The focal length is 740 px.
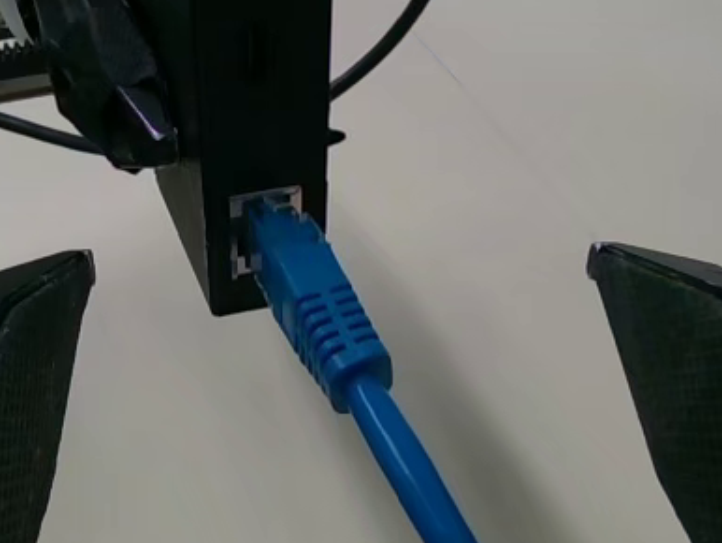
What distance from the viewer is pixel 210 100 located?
0.378 feet

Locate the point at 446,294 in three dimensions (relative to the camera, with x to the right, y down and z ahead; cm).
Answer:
(3.9, 1.0, 35.9)

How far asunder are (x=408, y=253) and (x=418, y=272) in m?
0.014

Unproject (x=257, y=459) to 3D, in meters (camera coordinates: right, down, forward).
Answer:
(-0.043, 0.076, 0.306)

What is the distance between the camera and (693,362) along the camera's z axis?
85 mm

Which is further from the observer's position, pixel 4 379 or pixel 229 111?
pixel 229 111

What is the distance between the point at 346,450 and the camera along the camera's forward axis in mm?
308

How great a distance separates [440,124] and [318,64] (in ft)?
1.104

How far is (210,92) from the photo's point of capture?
0.375 feet

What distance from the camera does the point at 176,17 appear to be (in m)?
0.113

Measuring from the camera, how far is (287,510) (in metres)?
0.292

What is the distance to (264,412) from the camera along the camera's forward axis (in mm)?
321

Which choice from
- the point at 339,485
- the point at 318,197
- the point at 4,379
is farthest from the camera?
the point at 339,485

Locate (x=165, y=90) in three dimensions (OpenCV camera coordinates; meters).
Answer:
(-0.035, -0.032, 0.126)

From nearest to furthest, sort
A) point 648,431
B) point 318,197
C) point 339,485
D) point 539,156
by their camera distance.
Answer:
point 648,431, point 318,197, point 339,485, point 539,156

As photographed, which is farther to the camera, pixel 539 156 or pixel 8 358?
pixel 539 156

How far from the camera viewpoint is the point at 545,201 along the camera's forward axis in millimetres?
395

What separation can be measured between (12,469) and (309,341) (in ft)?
0.173

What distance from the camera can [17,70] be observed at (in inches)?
6.82

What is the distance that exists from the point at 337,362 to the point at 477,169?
32.2cm

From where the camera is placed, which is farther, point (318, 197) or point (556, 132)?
point (556, 132)

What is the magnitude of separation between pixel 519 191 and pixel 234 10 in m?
0.310

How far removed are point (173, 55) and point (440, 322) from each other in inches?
9.66
